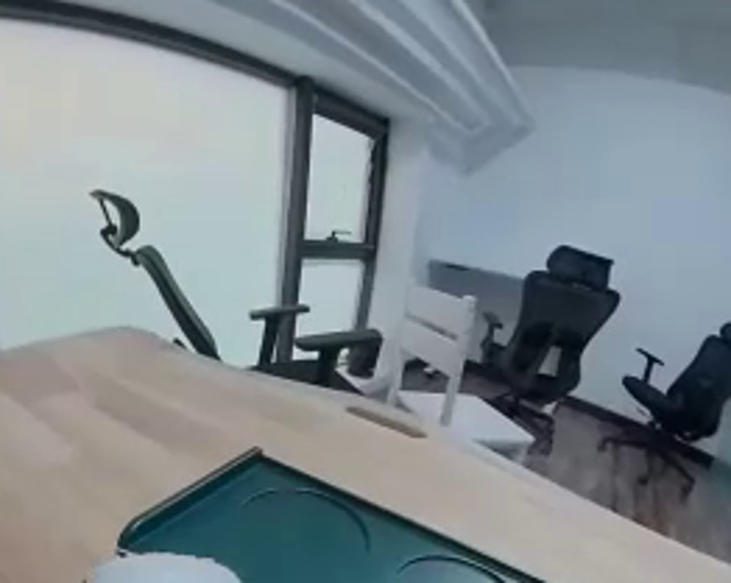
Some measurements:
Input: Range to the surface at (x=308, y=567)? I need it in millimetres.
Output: It's roughly 205mm from the lens.
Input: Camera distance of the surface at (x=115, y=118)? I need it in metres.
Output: Roughly 1.374m from the viewpoint.
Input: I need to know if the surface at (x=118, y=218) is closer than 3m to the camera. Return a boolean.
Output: true
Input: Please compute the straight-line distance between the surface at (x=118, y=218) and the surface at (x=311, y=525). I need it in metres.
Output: Around 1.296m, point to point.
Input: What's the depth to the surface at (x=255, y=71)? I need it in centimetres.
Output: Somewhere near 195.3cm.
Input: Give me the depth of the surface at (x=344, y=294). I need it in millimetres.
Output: Roughly 3026mm from the viewpoint.
